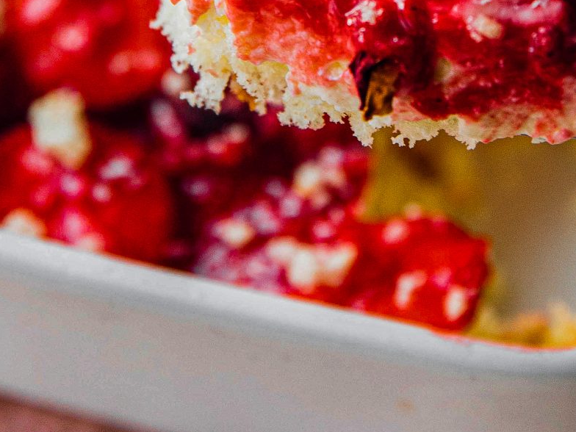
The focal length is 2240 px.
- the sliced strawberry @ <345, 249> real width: 2.2 cm.
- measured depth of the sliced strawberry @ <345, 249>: 32.0 cm.
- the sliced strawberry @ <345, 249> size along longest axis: 4.0 cm.
